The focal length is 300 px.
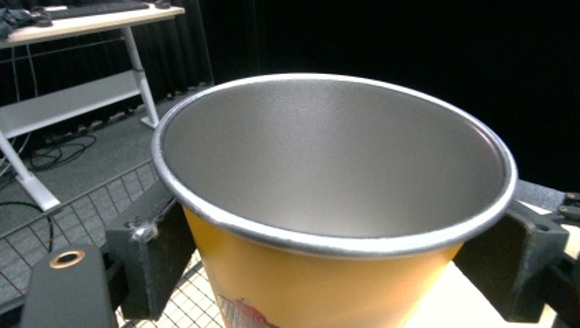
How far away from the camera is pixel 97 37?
1799mm

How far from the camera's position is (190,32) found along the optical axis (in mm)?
2257

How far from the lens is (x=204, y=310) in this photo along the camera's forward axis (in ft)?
1.019

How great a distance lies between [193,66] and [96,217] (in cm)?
146.5

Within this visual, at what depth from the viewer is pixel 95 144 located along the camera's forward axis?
6.282 feet

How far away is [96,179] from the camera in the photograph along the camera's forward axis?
1619 millimetres

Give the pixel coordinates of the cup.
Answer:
[328, 205]

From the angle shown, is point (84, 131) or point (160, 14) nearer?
point (160, 14)

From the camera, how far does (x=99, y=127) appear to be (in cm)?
209.1

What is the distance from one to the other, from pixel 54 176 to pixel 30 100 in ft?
1.377

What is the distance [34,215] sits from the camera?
139.8 cm

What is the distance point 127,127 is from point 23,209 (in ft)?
2.696

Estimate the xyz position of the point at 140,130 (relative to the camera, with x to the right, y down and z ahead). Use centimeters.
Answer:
(-103.4, -23.3, 204.0)

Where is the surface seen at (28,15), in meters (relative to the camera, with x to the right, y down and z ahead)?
(-1.014, -0.576, 1.144)

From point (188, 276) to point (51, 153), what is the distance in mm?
2038

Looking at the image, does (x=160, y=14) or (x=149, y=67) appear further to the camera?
(x=149, y=67)

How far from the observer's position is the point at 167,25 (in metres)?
2.112
